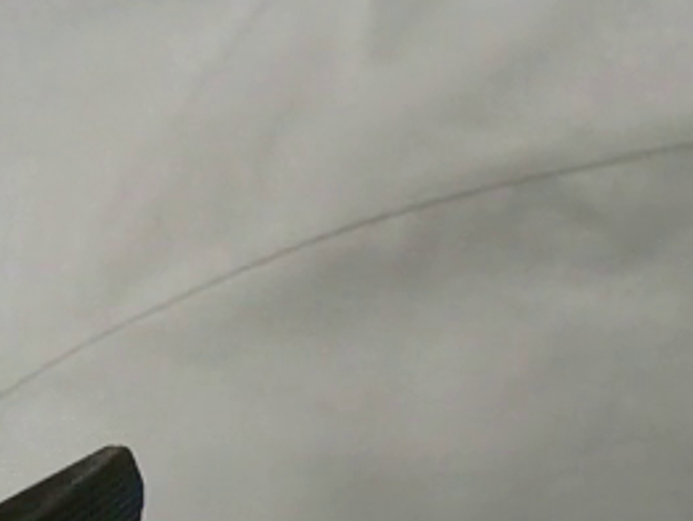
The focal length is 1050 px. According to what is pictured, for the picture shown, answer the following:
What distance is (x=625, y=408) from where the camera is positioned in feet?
0.625

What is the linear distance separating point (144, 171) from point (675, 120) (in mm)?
110

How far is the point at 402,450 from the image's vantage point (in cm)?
20.6

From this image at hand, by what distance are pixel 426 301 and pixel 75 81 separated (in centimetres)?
9.1

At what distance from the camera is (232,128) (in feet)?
0.721

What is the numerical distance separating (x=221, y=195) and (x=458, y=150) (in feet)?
0.167

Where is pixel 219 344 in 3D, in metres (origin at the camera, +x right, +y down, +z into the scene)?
(-0.026, 0.018, 0.221)

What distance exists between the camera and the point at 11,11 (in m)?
0.239

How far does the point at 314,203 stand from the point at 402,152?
21 millimetres

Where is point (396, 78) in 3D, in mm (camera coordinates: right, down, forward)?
(10, -35, 207)

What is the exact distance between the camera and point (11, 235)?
0.239 meters

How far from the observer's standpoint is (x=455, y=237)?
203mm

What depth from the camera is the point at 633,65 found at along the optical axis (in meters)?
0.191

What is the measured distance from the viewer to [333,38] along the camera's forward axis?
212mm

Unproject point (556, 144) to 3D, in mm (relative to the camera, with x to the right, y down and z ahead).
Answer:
(40, -22, 196)

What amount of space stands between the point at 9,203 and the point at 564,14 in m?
0.127

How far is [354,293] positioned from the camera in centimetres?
21.0

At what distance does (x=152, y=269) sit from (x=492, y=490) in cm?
8.5

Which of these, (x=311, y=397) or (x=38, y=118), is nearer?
(x=311, y=397)
